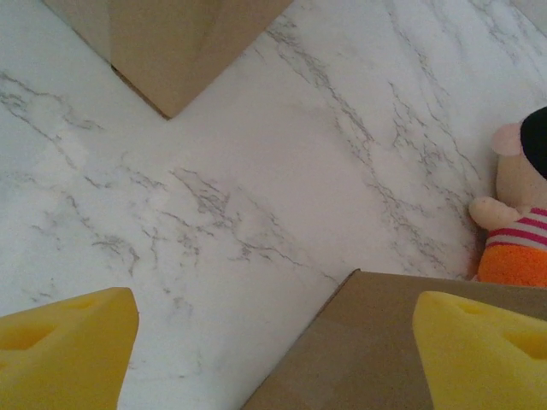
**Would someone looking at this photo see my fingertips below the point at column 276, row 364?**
No

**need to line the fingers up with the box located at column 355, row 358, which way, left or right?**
Right

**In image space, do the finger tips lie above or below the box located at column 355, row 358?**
Above

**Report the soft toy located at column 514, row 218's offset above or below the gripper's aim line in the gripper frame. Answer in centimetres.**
Down: 6.1 centimetres

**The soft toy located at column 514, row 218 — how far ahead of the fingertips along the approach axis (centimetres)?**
14.9 centimetres

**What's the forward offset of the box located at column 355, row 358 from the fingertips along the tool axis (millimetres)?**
35 millimetres

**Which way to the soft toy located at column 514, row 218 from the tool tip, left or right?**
Right

